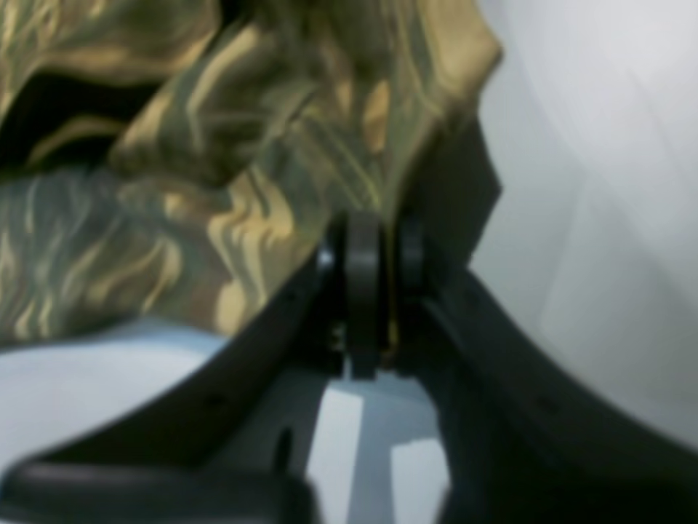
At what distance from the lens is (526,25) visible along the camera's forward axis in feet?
0.425

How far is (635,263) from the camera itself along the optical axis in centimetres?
10.8

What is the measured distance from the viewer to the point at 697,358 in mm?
99

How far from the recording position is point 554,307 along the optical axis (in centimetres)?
11.7

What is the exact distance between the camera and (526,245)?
123 millimetres

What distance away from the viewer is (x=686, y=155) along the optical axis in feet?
0.342

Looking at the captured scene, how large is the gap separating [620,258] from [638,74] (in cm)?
5.5

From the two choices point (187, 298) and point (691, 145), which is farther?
point (187, 298)

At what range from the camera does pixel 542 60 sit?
0.126 meters

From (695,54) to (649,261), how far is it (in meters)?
0.061

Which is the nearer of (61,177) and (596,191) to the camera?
(596,191)

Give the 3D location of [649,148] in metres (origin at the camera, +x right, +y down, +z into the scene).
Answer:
(0.087, -0.033, 0.109)

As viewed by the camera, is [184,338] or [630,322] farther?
[184,338]

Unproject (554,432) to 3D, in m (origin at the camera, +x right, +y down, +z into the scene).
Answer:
(0.027, 0.022, 0.050)

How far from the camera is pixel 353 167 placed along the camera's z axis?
130 mm

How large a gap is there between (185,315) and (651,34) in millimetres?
189

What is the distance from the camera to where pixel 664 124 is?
10.7 centimetres

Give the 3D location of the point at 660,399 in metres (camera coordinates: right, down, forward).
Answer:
(0.086, 0.038, 0.102)

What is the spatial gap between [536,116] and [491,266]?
0.051 meters

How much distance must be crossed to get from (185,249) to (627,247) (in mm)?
160
